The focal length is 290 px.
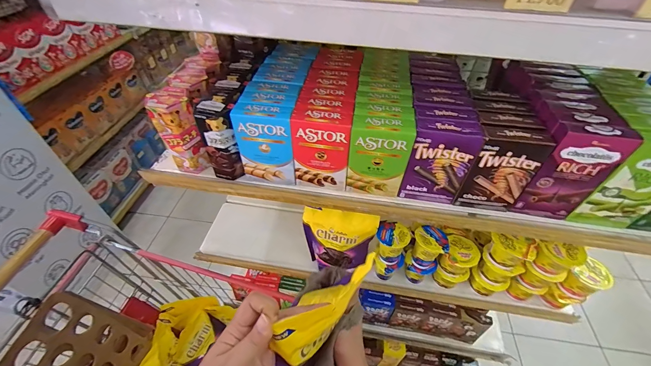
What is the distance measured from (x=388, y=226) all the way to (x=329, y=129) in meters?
0.29

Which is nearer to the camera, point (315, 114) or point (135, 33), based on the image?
point (315, 114)

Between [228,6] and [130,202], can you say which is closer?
[228,6]

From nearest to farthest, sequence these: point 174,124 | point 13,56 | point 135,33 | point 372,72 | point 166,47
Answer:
1. point 174,124
2. point 372,72
3. point 13,56
4. point 135,33
5. point 166,47

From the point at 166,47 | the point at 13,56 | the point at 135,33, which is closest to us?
the point at 13,56

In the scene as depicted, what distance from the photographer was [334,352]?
39.4 cm

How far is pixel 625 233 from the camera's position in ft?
1.40

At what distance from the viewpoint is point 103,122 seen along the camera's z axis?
1541 mm

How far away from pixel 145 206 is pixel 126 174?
9.09 inches

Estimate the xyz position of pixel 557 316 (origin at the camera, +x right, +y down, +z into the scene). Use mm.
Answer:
(517, 298, 649)

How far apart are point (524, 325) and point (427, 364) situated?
0.62 metres

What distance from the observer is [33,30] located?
1196 mm

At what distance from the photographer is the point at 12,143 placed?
102.4cm

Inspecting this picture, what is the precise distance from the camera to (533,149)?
383 mm

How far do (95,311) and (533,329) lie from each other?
165.2cm

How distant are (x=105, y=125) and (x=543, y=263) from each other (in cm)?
193.9

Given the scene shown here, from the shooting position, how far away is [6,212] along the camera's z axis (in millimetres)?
1040

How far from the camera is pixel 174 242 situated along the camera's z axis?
177.2cm

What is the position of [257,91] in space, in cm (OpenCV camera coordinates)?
(-10.5, -14.1, 44.8)

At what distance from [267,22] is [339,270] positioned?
1.115ft

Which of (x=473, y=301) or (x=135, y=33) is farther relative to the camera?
(x=135, y=33)

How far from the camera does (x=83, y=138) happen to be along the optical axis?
1417 millimetres

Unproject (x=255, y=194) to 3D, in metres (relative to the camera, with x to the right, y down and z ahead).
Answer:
(-0.121, 0.020, 0.505)
